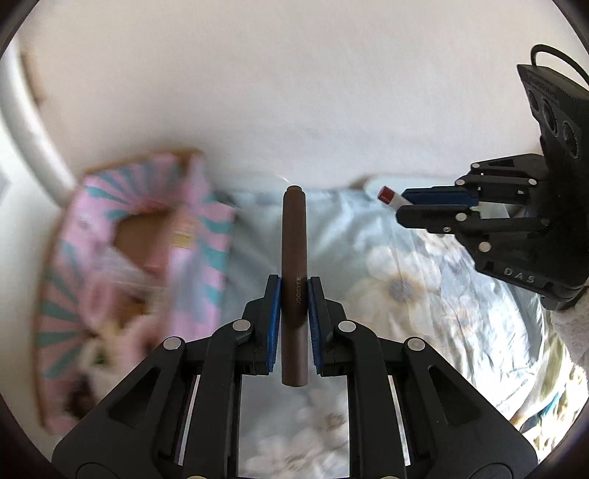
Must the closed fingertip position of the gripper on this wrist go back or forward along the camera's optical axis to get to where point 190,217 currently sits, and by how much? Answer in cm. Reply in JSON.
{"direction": "forward", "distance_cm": 4.8}

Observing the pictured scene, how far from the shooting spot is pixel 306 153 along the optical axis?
0.846ft

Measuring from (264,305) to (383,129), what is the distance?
0.24 m

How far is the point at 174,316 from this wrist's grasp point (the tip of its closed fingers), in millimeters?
90

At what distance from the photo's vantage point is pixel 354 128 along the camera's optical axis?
230 millimetres

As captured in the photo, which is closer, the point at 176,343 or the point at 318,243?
the point at 176,343

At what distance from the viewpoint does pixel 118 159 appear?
21.0cm

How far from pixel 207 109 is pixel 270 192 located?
0.463ft

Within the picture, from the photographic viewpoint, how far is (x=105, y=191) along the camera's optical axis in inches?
8.22

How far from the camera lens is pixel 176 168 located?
21.4 centimetres

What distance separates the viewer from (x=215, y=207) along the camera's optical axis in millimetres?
265

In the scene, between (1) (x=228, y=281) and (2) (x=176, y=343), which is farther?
(1) (x=228, y=281)

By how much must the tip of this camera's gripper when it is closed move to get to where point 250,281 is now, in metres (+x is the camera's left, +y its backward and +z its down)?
(0.049, -0.118, 0.015)

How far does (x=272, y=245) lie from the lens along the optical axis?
0.897 feet

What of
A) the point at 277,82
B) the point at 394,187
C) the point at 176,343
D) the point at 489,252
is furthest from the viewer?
the point at 394,187

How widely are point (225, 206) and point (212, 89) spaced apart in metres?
0.15

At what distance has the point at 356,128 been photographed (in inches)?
9.11

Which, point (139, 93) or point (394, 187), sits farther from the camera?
point (394, 187)

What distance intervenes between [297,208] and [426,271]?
218mm

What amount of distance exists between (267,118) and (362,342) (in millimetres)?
220

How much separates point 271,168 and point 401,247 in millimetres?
196

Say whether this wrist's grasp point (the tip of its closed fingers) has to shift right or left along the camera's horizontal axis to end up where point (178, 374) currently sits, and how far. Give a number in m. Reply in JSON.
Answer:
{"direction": "left", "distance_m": 0.038}

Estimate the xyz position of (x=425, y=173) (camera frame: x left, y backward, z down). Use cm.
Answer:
(-19.6, -29.1, -9.5)

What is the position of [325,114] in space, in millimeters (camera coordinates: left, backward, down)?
(-33, -215, -129)

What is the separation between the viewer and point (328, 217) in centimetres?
29.9

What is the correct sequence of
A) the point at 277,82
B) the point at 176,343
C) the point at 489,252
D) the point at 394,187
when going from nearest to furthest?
the point at 176,343
the point at 489,252
the point at 277,82
the point at 394,187

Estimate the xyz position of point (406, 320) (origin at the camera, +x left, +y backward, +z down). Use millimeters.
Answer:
(-129, -226, 96)
